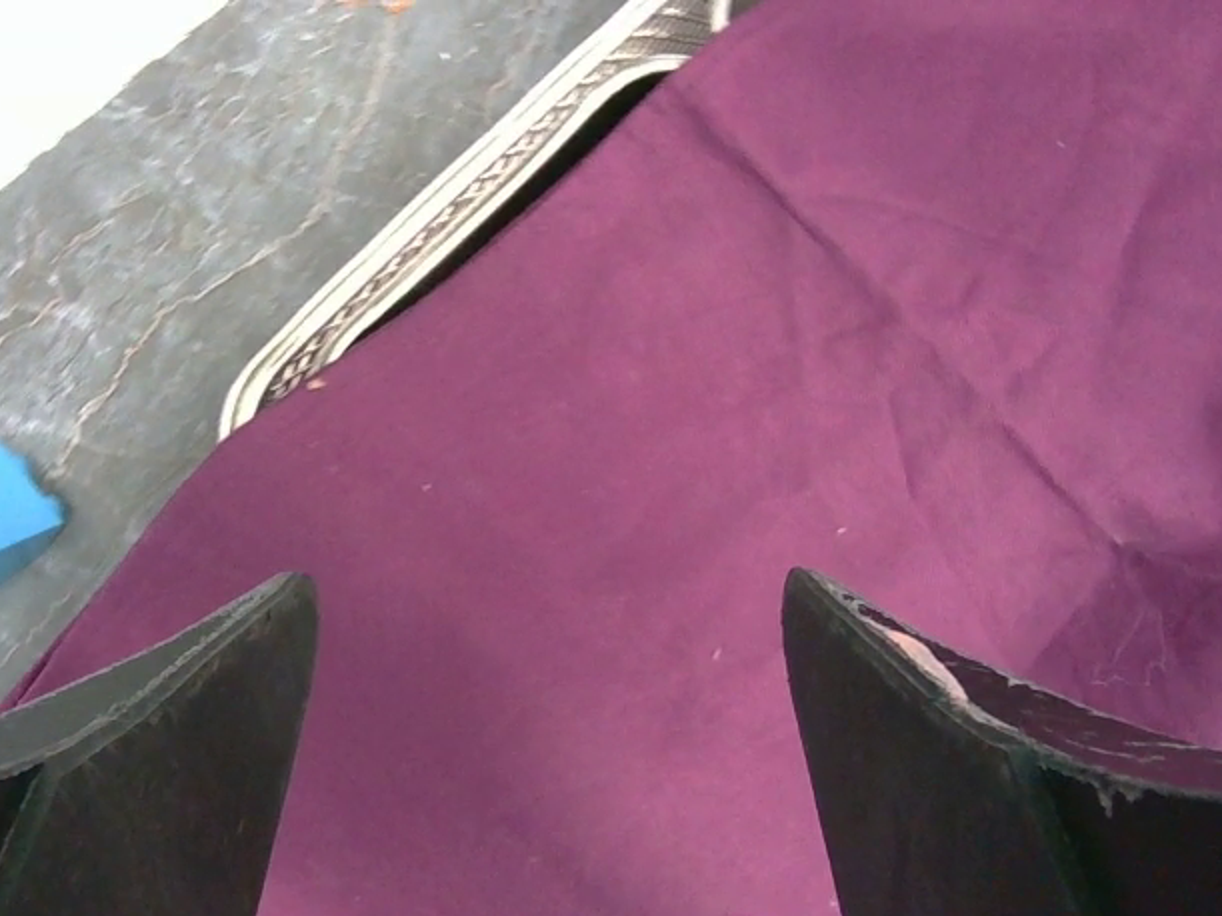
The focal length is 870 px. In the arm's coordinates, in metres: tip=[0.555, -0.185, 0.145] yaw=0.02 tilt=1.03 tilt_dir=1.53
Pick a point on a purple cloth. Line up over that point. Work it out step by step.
Purple cloth: at (929, 331)
Spot straight below the gripper: (527, 597)
Offset right in the image ≈ 0.115 m
Offset up in the image ≈ 0.074 m
Image right, in the arm's axes = (cos(yaw), sin(yaw)) = (cos(0.02), sin(0.02)) = (1.000, 0.020)
Image up, in the arm's axes = (-sin(yaw), cos(yaw)) = (-0.020, 1.000)
Move = offset right × image right + offset up × image up = 0.115 × (1.000, 0.020) + 0.074 × (-0.020, 1.000) = (0.114, 0.076) m
Target = tip + move = (0.555, -0.185) + (0.114, 0.076) = (0.669, -0.109) m
Distance to move = √(0.114² + 0.076²) = 0.137 m
Lined up already (within 0.02 m)? 0.137 ≥ 0.02, so no
